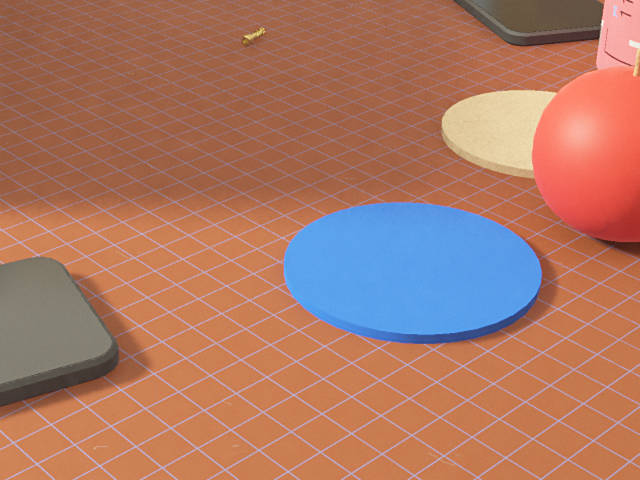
### Point [314, 48] vs the coaster at [412, 273], which is nearer the lens?
The coaster at [412, 273] is closest.

### distance camera point [205, 172]
Use inches.
The depth is 20.6 inches.

### Find the depth of point [405, 142]. Use inches.
It's about 21.9 inches away.

### How far off is point [534, 158] from whoever took this picture, in inches?
I'd say 18.5 inches.

### Need depth of point [37, 364] from the camera. Use inches.
15.1 inches.

### Tell me the distance from the camera to point [549, 336]. Use inches.
Roughly 16.4 inches.

### So how far away from us is point [338, 317] in this picture, in inches?
I'd estimate 16.5 inches.

